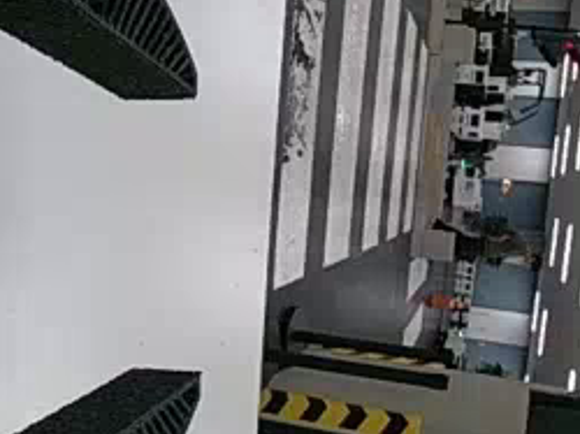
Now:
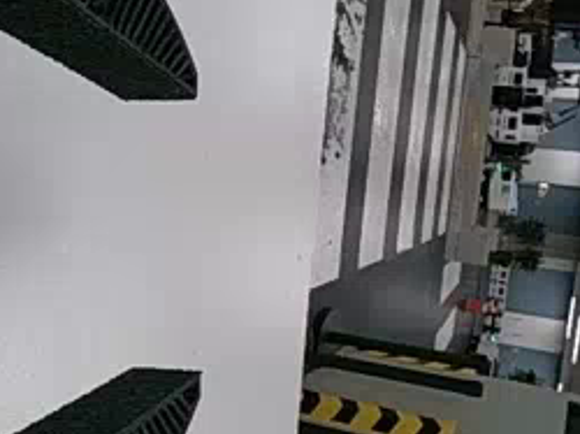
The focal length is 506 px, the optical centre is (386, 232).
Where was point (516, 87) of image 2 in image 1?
[477, 84]
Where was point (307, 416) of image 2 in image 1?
[275, 415]
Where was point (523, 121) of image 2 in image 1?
[485, 119]
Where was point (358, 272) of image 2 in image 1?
[323, 271]
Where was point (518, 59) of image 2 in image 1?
[479, 57]
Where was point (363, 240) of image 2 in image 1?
[328, 238]
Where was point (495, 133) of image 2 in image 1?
[458, 130]
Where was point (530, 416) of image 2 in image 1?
[495, 407]
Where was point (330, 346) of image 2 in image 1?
[297, 345]
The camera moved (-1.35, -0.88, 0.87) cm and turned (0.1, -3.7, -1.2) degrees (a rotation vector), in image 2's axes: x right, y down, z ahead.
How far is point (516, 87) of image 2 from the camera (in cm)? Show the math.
Same point in image 1: (477, 84)
Lens distortion: small
Without the rotation = (477, 84) rotated by (-0.1, 3.7, 1.2) degrees = (514, 85)
Shift in x = 514 − 516 = -2 px, too small to triangulate
Depth ≈ 880.3 cm
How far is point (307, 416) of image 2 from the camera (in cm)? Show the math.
Same point in image 1: (275, 415)
Lens distortion: small
Without the rotation = (275, 415) rotated by (-0.1, 3.7, 1.2) degrees = (305, 412)
Shift in y = 412 − 416 = -4 px, too small to triangulate
Depth ≈ 232.2 cm
